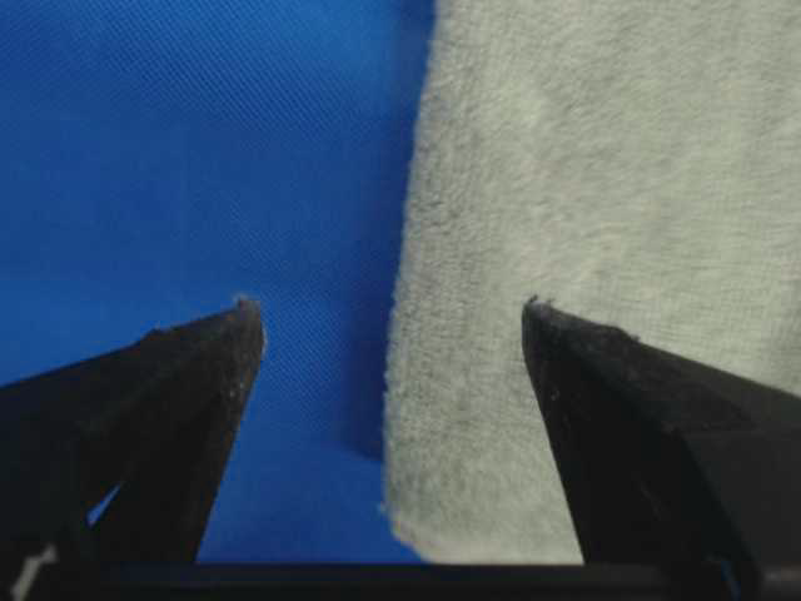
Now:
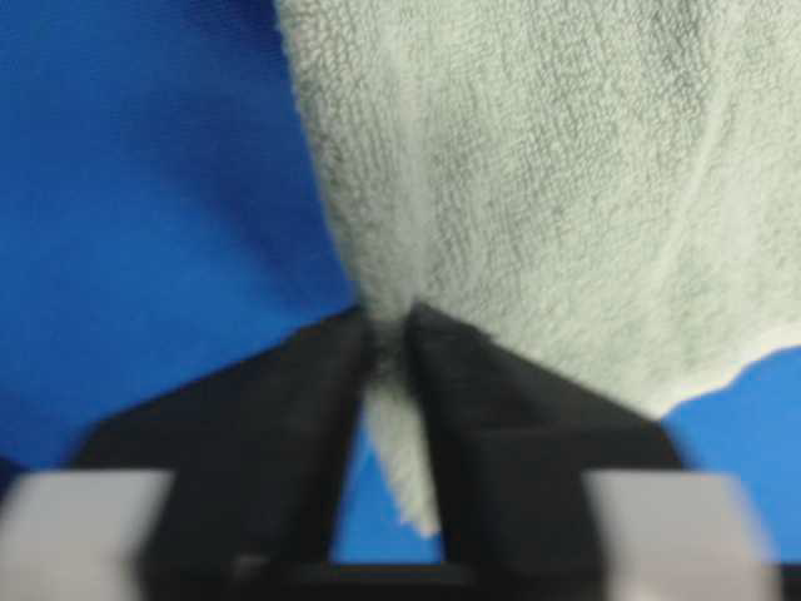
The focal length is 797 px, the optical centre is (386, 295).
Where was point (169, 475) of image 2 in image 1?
on the gripper
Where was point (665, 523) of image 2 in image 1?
moved
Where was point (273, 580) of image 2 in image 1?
on the gripper
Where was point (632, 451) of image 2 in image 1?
on the gripper
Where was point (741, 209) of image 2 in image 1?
out of view
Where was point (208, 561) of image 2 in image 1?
on the gripper
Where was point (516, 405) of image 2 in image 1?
on the gripper
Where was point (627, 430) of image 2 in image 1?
on the gripper
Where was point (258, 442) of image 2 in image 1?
on the gripper
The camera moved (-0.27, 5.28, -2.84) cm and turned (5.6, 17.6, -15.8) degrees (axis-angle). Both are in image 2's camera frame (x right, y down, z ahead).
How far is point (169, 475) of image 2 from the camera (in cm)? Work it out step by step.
Same point in image 1: it moves with the camera, so can't triangulate
Depth by eye ≈ 8.8 cm
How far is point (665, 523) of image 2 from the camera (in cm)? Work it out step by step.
Same point in image 1: it moved, so can't triangulate
Depth by eye ≈ 7.6 cm
